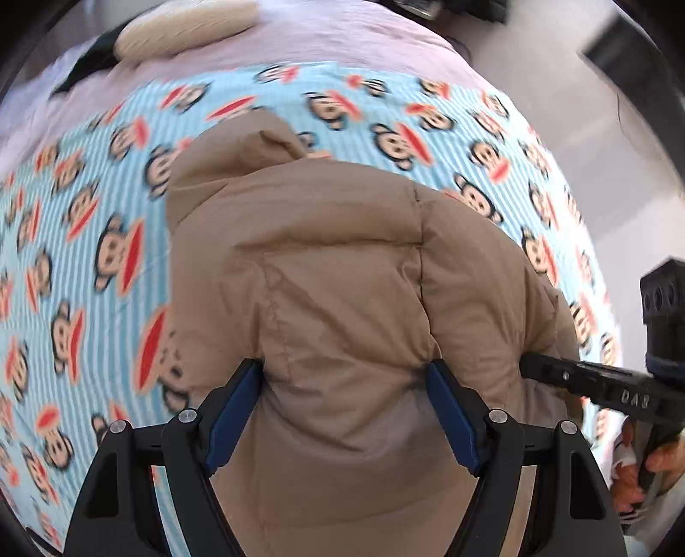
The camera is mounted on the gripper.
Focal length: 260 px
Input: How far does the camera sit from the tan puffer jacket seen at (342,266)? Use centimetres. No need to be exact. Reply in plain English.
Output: The distance from the camera to the tan puffer jacket seen at (342,266) is 12 cm.
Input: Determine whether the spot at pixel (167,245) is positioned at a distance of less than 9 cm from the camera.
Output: no
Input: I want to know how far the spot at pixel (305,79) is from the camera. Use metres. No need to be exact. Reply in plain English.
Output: The estimated depth of the spot at pixel (305,79) from the camera is 0.31 m.
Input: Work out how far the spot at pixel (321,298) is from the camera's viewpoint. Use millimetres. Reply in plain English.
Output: The camera is separated from the spot at pixel (321,298) by 109 mm.
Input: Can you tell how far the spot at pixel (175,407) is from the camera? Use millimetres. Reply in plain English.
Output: The spot at pixel (175,407) appears at a camera distance of 170 mm.
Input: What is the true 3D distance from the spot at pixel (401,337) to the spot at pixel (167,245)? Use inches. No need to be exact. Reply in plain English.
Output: From the spot at pixel (401,337) to the spot at pixel (167,245) it is 9 in.
